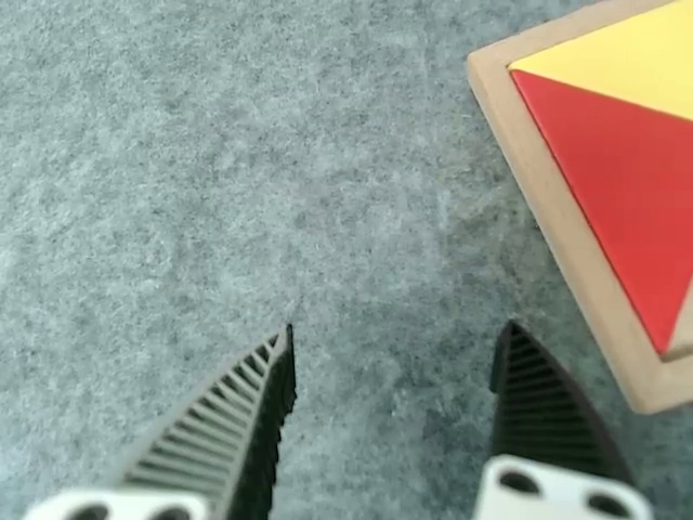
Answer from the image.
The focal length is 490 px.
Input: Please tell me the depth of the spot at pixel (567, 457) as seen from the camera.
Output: Maybe 0.075 m.
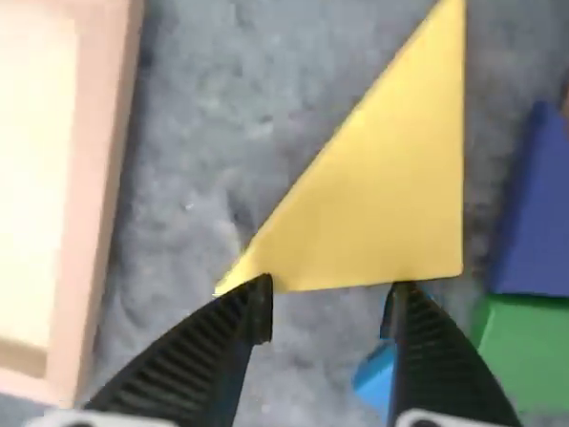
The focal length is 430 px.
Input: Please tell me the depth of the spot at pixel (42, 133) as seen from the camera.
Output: Maybe 0.114 m.
